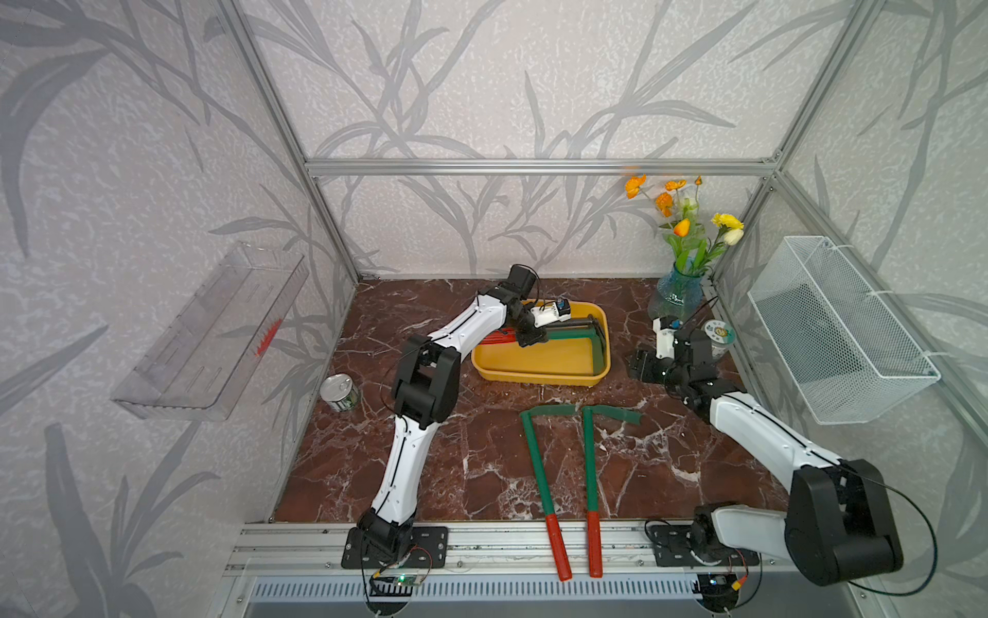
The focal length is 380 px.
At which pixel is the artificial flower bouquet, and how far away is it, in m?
(693, 248), 0.965 m
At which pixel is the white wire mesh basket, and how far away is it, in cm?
(860, 369), 61.0 cm
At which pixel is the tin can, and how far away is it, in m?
(338, 390), 0.919 m
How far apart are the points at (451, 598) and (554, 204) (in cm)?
94.3
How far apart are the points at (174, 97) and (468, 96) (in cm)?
52.7
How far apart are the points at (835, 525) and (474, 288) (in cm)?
98.7
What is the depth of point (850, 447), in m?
0.783
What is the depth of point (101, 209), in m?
0.520
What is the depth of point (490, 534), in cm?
78.0
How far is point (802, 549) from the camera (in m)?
0.440
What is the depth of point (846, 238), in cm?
78.7
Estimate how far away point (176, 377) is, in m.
0.630
